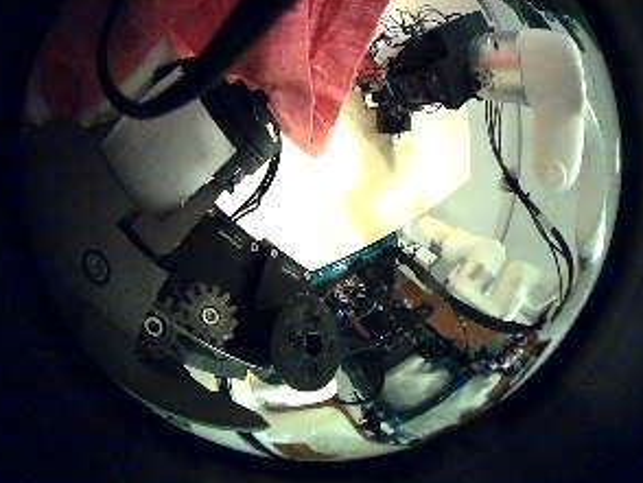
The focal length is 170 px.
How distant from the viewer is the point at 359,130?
10.82 inches

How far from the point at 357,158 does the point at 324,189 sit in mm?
95

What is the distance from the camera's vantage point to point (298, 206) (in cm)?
32.6

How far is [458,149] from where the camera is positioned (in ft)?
1.371

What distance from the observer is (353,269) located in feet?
1.835

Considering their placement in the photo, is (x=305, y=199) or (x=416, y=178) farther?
(x=416, y=178)

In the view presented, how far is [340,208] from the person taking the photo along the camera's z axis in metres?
0.360

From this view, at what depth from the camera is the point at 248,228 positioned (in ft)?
1.043

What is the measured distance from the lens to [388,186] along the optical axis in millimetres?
376

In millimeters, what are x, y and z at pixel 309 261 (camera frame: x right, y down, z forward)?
(-28, 47, 412)

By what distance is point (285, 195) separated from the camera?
304 millimetres

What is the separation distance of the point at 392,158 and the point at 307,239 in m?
0.271

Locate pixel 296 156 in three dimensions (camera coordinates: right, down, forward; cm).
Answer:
(-4.7, -14.8, 26.8)

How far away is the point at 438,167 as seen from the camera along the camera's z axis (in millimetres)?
414

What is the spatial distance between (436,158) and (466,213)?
971 millimetres

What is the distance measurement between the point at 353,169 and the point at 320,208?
0.108m

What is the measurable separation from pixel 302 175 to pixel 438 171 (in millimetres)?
431

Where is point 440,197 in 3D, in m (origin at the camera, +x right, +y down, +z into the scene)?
(0.406, -0.107, 0.487)

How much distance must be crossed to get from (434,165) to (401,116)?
280mm
